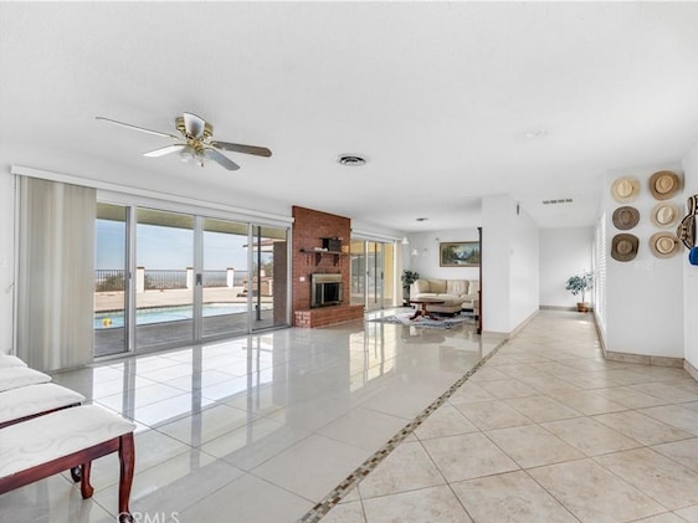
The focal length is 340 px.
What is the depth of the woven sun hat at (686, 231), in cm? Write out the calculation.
Endpoints: (689, 214), (688, 249)
Physical size ~ 37.2 cm
Size in the image = sqrt((689 - 688)**2 + (249 - 214)**2) = 35 px
Distance = focal length * physical size / size in the image = 340 * 37.2 / 35 = 361.4 cm
